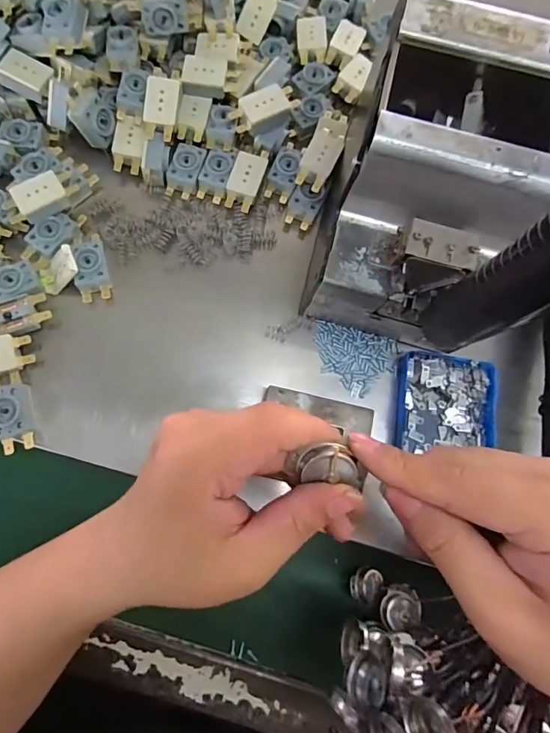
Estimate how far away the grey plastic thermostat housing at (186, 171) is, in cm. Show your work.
Opposite edges: (197, 146), (182, 199)
True size ~ 4.7 cm
Apparent size = sqrt((197 - 182)**2 + (199 - 146)**2) = 55 px
Focal length ~ 440 px
Depth = focal length * true size / apparent size = 440 * 4.7 / 55 = 37.6 cm
